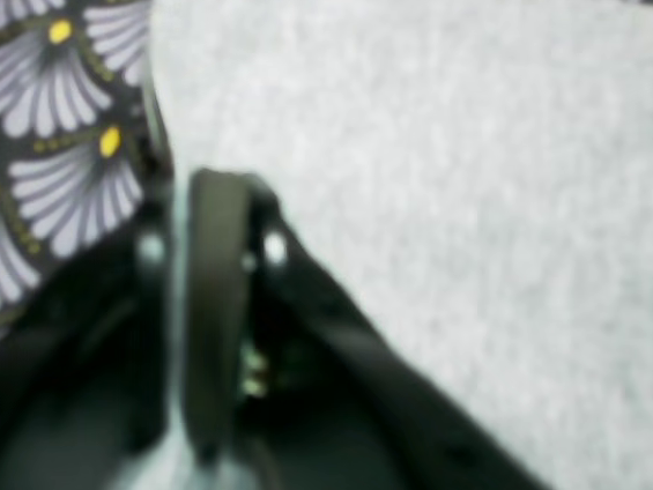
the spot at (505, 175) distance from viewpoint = 13 centimetres
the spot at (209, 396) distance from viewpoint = 10 centimetres
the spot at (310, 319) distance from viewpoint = 9 centimetres
